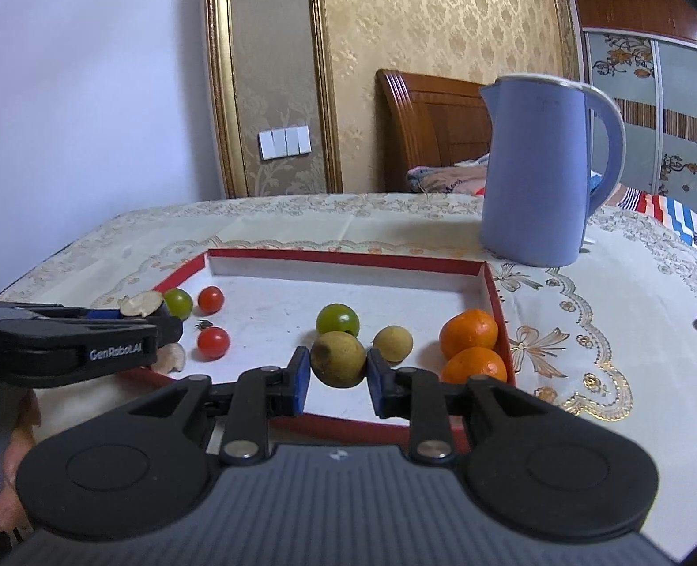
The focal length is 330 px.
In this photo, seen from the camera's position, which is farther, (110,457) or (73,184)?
(73,184)

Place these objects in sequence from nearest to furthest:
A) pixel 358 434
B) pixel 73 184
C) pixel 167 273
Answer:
pixel 358 434
pixel 167 273
pixel 73 184

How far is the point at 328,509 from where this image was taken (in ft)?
0.141

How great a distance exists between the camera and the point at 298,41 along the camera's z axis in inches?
33.91

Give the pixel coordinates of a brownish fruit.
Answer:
[338, 359]

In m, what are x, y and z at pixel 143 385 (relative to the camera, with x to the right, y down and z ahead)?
(-0.166, 0.085, 0.222)

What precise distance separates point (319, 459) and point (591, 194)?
0.471 metres

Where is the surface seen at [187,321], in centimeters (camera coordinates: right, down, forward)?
(-16.1, 4.0, 30.2)

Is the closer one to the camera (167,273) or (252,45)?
(167,273)

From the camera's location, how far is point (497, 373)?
6.90 inches

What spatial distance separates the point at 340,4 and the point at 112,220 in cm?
108.2

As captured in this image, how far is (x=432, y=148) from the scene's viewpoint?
1214 millimetres

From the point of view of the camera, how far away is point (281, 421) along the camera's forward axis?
0.602ft

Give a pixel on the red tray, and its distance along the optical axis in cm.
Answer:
(494, 299), 25.4 cm

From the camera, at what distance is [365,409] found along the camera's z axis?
0.674ft

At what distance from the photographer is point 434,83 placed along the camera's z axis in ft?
3.898

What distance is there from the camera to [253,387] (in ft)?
0.277

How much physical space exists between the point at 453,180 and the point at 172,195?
938 millimetres

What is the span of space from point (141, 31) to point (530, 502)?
1.228m
